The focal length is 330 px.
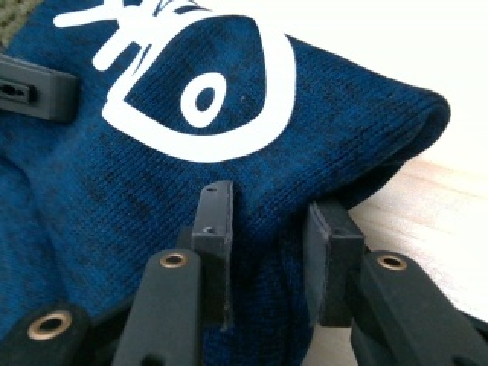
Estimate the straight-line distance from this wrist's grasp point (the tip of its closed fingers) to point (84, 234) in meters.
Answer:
0.065

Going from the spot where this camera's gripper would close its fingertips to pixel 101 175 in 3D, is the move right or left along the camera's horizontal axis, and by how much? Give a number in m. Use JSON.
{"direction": "left", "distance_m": 0.058}

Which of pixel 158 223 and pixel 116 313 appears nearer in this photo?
pixel 116 313

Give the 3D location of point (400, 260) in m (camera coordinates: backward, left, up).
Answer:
(-0.071, -0.033, -0.016)

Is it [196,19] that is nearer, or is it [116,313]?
[116,313]

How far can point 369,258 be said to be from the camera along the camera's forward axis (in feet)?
0.233

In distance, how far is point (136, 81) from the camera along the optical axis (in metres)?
0.137

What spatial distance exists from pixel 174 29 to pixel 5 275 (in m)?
0.117

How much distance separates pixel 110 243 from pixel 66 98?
0.086 m

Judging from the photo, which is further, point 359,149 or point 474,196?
point 474,196

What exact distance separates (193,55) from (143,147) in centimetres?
4.0

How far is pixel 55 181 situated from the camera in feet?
0.471

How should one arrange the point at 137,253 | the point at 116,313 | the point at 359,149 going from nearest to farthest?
the point at 116,313, the point at 359,149, the point at 137,253

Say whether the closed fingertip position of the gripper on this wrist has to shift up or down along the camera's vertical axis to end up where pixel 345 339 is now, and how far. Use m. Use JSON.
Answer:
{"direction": "down", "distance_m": 0.041}

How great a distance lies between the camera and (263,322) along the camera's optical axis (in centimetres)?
9.1

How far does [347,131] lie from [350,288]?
39 millimetres

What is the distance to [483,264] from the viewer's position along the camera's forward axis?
11.3 centimetres

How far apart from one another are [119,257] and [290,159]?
2.58 inches

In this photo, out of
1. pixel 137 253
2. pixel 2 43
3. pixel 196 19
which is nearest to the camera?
pixel 137 253

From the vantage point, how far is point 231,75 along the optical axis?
0.121 m

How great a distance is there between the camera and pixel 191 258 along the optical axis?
6.8cm

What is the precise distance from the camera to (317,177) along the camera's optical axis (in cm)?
8.7

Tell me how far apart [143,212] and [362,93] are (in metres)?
0.079

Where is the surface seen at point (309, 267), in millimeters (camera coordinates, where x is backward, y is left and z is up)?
(-88, -17, -22)

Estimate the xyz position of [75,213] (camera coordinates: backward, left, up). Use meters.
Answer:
(-0.127, 0.066, -0.012)

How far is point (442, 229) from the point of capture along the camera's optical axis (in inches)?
4.82

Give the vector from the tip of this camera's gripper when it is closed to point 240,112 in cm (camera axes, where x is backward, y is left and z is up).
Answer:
(0.0, 0.5, 3.1)
